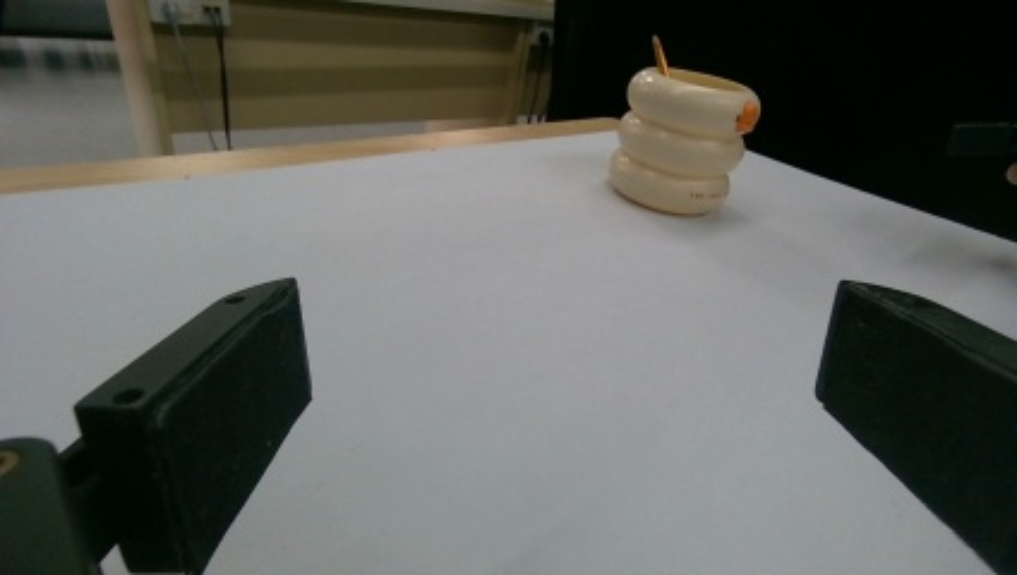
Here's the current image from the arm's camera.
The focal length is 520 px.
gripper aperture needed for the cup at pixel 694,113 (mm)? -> 97 millimetres
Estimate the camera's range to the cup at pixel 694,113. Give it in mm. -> 379 millimetres
